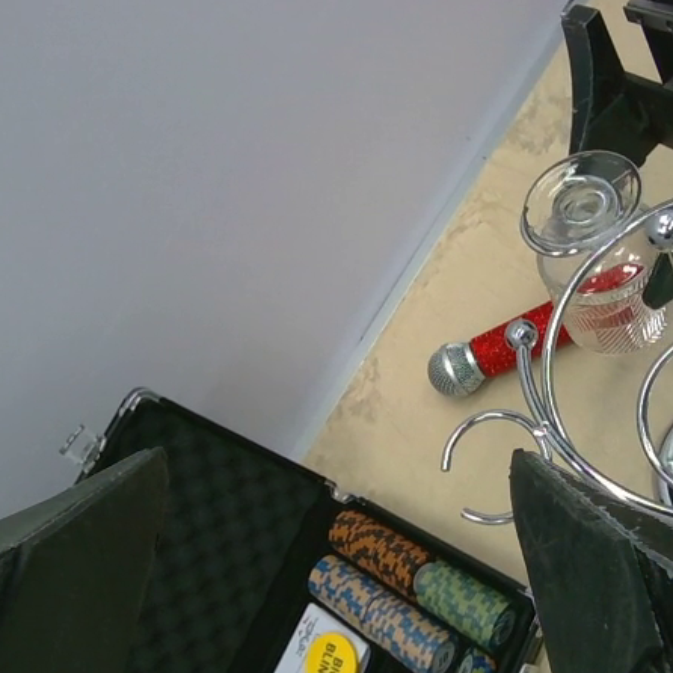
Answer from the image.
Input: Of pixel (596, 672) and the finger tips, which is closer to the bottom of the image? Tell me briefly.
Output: Pixel (596, 672) is closer to the bottom edge than the finger tips.
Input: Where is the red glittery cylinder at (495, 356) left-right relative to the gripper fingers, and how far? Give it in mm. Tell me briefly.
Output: Looks like 121 millimeters to the right.
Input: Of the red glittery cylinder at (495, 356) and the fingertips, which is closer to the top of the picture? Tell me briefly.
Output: The red glittery cylinder at (495, 356) is closer to the top edge than the fingertips.
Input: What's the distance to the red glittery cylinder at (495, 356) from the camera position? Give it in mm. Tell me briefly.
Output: Its depth is about 515 millimeters.
